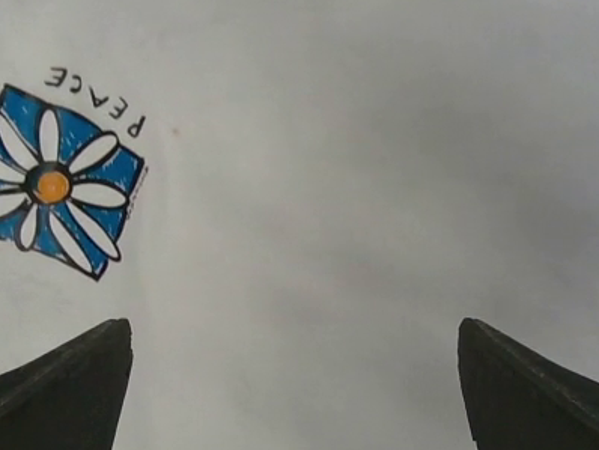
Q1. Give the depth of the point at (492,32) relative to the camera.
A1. 198 millimetres

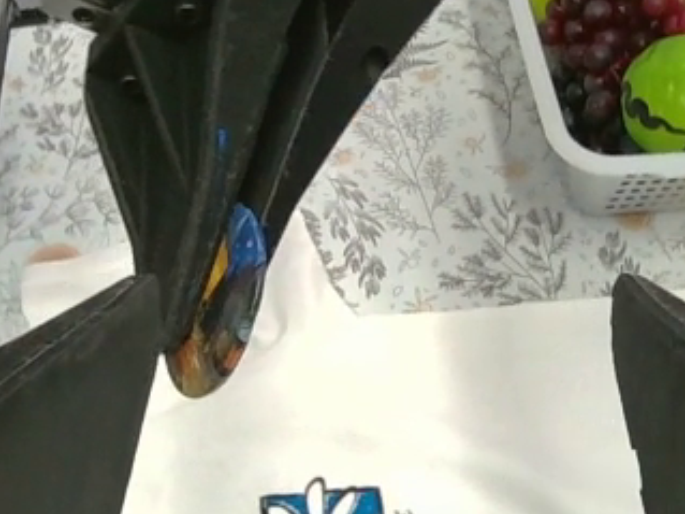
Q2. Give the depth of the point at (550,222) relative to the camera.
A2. 595 millimetres

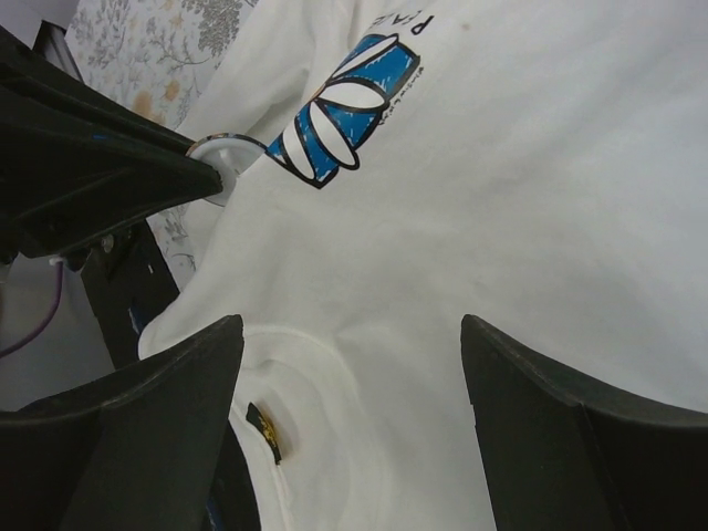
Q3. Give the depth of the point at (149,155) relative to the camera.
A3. 174 millimetres

